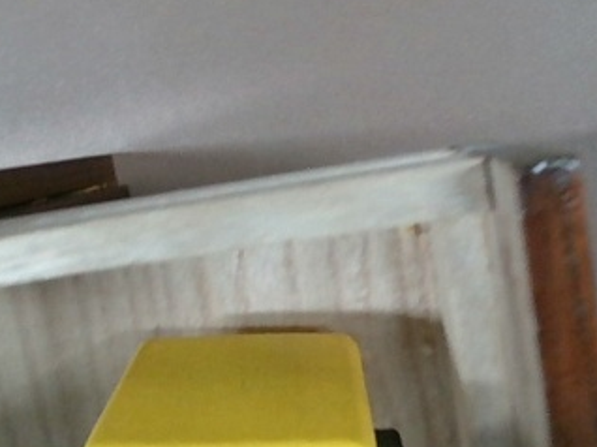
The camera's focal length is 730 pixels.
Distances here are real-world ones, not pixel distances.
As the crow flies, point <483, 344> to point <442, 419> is 3 centimeters.
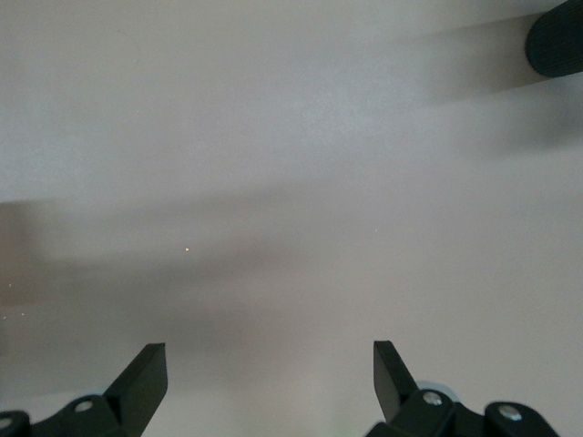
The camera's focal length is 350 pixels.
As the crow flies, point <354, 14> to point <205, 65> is 23 centimeters.
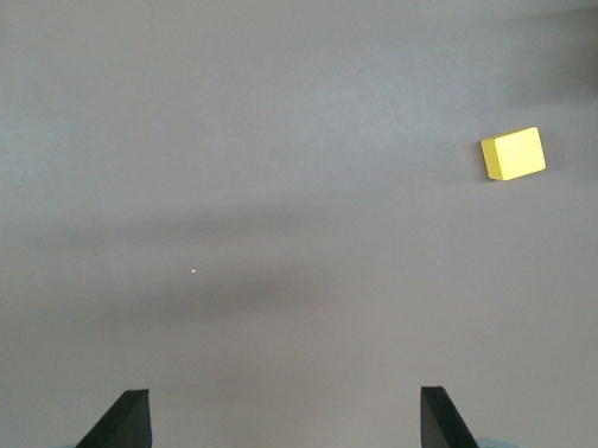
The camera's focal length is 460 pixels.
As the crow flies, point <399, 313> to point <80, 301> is 42 centimeters.
